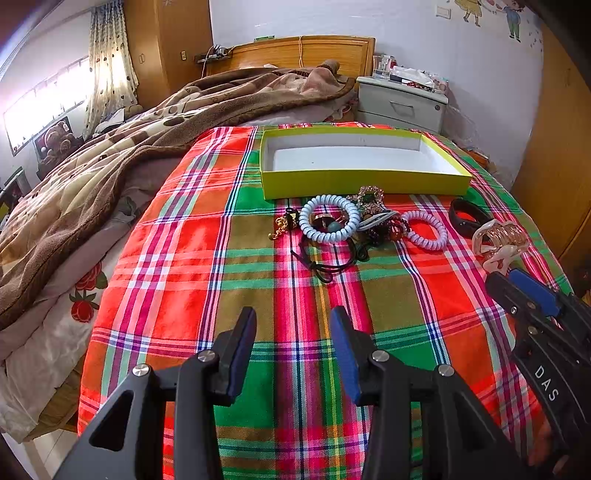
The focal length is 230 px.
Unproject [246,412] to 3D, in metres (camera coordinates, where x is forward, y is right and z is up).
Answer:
(0.108, -0.027, -0.093)

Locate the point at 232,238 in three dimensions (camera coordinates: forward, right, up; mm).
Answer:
(202, -55, 14)

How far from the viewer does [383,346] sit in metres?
0.133

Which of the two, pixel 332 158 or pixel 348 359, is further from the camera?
pixel 332 158

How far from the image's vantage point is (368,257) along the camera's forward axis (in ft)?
0.608

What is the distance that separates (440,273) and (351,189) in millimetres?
129

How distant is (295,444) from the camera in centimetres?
9.5

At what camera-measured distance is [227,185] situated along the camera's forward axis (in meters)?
0.267

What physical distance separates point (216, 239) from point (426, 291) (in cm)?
18.7

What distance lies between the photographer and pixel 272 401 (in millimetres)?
113

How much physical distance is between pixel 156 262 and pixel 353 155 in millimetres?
297

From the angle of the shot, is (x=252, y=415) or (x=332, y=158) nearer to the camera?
(x=252, y=415)

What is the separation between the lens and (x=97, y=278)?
12.71 inches

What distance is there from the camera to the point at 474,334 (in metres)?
0.125

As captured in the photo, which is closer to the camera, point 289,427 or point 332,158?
point 289,427

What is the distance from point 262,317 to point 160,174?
446 mm

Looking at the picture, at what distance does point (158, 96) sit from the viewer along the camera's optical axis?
141.3cm

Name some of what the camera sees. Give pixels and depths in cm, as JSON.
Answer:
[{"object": "yellow-green box", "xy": [362, 181], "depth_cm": 22.9}, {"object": "plaid cloth", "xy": [259, 266], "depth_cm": 18.2}]
